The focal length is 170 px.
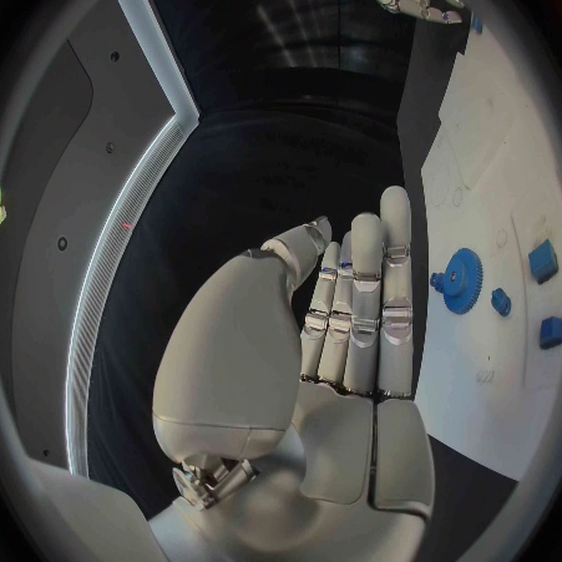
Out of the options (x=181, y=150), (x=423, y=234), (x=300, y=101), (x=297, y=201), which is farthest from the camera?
(x=181, y=150)

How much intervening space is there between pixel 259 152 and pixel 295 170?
270mm

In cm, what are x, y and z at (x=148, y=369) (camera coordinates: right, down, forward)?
(-64.4, 34.5, 62.5)

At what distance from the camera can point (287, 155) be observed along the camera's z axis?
76.7cm

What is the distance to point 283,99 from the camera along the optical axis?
0.975 metres

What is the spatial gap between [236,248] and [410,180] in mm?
635

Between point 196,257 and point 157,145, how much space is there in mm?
1240

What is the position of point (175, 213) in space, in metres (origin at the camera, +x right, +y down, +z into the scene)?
(-0.652, -0.331, 0.882)

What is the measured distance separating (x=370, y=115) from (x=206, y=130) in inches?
51.32

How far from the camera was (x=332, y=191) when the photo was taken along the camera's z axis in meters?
0.639

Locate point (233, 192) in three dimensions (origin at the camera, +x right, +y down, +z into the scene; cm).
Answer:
(-24.1, -35.9, 78.8)

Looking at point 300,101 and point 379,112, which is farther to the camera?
point 300,101

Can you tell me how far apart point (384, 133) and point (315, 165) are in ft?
1.467

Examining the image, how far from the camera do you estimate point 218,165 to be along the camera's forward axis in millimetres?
908

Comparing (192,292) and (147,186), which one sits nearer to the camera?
(192,292)

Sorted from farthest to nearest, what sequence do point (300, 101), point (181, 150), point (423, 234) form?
point (181, 150) > point (300, 101) > point (423, 234)

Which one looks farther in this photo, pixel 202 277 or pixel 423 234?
pixel 202 277

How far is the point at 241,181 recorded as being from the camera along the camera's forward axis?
798 mm

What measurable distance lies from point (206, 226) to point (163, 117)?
1.427 m

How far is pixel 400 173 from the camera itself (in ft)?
1.919

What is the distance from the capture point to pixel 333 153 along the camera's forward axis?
2.287ft

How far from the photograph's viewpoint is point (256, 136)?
0.895 meters

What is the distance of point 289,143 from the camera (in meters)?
0.790
